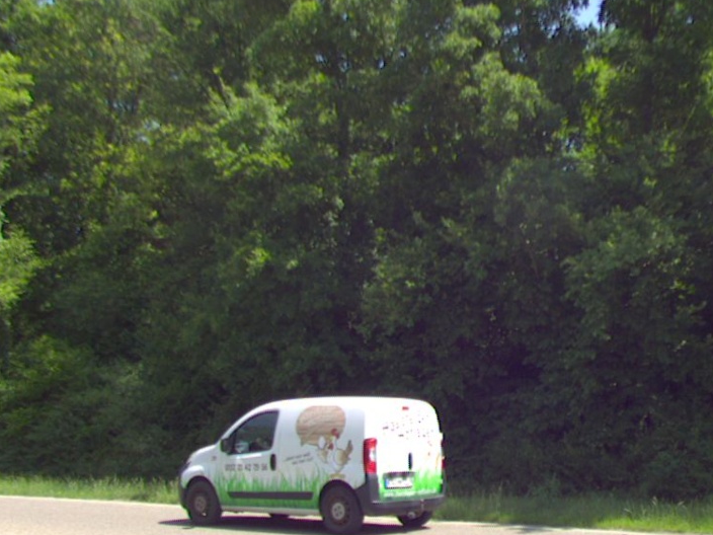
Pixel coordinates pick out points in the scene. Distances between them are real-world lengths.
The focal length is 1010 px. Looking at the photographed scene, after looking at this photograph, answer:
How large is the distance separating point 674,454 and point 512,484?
544 centimetres

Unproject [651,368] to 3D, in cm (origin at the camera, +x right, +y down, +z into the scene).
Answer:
(539, 177, 1795)

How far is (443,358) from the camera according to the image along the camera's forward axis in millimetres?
19367

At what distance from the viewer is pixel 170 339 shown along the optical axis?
26351mm

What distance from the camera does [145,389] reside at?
85.3ft

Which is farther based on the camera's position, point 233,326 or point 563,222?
point 233,326

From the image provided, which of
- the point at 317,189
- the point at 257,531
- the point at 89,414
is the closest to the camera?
the point at 257,531

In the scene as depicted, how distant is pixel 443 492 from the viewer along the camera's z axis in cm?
1128

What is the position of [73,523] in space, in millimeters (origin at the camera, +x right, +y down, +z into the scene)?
(-4124, 3660, 14957)

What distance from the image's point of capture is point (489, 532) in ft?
40.8

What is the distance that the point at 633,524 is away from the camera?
12.6m

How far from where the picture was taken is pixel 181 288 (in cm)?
2947

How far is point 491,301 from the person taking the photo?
19721mm

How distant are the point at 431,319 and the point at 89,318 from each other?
15.1m

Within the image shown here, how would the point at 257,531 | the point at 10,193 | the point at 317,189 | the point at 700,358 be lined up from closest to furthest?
the point at 257,531 → the point at 700,358 → the point at 317,189 → the point at 10,193

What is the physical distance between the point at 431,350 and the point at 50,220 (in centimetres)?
2356

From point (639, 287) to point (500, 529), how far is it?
21.0ft

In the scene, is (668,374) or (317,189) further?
(317,189)

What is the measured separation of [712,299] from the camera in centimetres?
1948

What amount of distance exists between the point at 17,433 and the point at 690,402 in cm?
1834

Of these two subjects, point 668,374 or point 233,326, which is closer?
point 668,374

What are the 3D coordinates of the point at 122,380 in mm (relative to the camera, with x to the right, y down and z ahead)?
(-6099, 2937, 27134)

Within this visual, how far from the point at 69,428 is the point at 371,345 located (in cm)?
925
